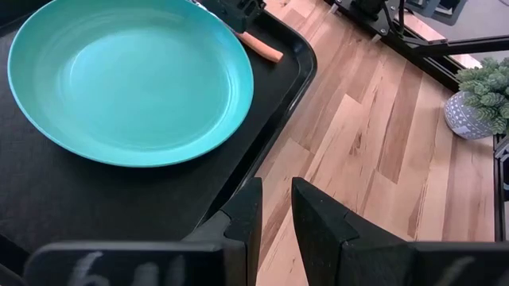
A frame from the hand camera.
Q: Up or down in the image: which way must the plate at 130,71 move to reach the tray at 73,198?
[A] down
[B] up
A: [A]
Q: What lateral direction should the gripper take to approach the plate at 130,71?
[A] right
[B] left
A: [B]
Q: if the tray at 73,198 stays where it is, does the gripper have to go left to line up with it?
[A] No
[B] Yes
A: [B]
